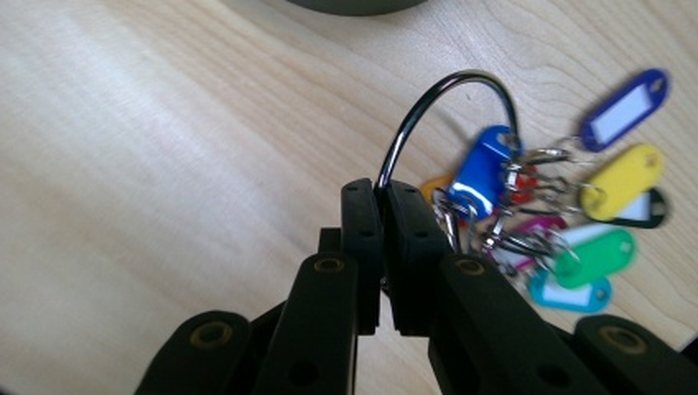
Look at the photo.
**Could you estimate how far the surface at column 664, row 40 is from the camera? A rough figure will do.**
approx. 164 millimetres

**what is distance of the surface at column 344, row 152 to the camera
A rough figure will do.**
approx. 164 millimetres

**From this vantage point, how far off is the surface at column 649, row 27? A rough figure will do.**
approx. 162 millimetres

**Tell me how far into the scene the surface at column 488, row 180 sits, measured from the camera. A rough figure will do.**
approx. 166 millimetres

**For this image, determine the depth of the surface at column 544, row 203. A rough figure will do.**
approx. 176 millimetres

**Next, the distance between the surface at column 488, row 180 and the surface at column 664, row 40. A rough figure will do.**
approx. 103 millimetres

